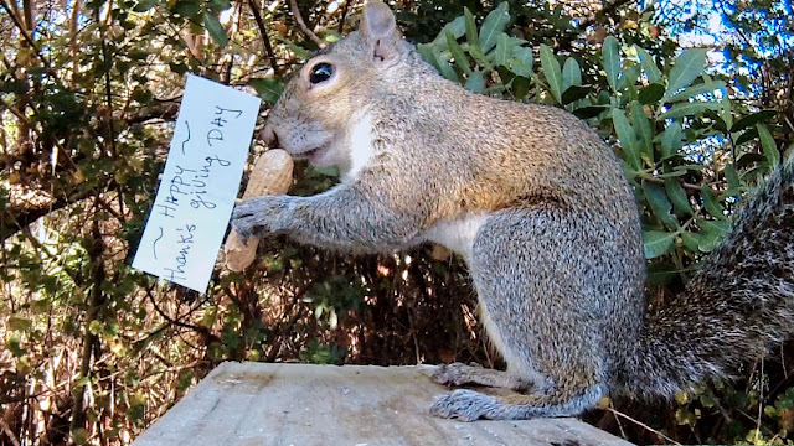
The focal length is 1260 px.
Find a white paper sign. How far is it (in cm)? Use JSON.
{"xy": [197, 183], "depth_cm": 44.2}
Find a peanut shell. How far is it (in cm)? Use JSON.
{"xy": [258, 186], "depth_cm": 48.2}
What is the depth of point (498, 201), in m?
0.479
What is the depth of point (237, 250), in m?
0.469
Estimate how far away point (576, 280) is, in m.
0.456
